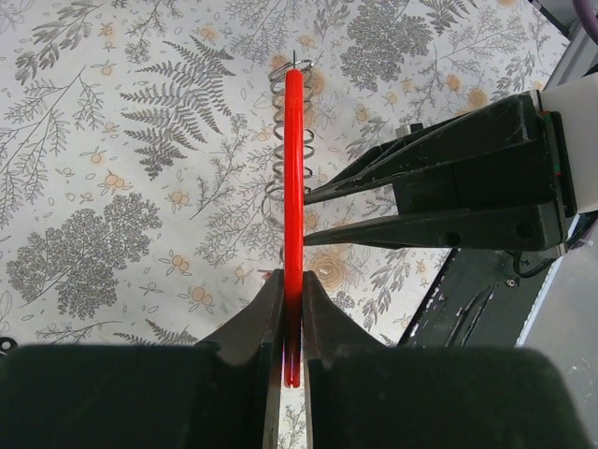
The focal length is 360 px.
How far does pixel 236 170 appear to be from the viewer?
364 mm

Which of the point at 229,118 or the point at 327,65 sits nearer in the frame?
the point at 229,118

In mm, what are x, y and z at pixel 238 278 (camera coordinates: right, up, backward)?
(-60, -47, -349)

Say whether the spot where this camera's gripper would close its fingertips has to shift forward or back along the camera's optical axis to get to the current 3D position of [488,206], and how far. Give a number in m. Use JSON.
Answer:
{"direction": "forward", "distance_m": 0.030}

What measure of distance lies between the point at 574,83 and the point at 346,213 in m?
0.246

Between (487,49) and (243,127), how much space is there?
348mm

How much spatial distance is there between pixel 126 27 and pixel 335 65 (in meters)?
0.220

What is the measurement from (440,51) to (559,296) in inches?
13.25

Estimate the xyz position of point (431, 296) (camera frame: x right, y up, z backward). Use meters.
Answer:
(0.143, -0.074, -0.399)

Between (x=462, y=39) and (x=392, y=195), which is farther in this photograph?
(x=462, y=39)

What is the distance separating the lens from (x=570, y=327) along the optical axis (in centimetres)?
43.8

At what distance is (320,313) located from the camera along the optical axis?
0.095 meters

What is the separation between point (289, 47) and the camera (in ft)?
1.310

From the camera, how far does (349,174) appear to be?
0.226 m

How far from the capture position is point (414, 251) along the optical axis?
40.3cm

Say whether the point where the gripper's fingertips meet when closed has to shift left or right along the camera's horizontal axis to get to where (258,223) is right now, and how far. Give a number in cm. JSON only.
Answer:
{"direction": "left", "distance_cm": 3.9}

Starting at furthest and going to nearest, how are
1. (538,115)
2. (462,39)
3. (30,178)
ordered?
(462,39) > (30,178) > (538,115)

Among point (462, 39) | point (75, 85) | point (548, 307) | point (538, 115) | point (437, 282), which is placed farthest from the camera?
point (462, 39)

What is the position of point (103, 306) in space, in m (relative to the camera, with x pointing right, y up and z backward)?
(-0.173, -0.067, -0.316)

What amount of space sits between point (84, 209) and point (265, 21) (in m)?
0.272

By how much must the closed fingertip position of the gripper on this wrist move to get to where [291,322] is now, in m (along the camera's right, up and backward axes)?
(0.001, -0.011, 0.031)

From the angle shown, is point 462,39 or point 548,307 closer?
point 548,307

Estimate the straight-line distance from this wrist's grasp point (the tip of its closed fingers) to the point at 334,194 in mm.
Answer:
63

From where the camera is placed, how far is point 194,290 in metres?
0.337

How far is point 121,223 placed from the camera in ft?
1.081

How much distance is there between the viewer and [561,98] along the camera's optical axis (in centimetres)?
16.1

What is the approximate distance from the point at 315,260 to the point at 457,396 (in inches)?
13.43
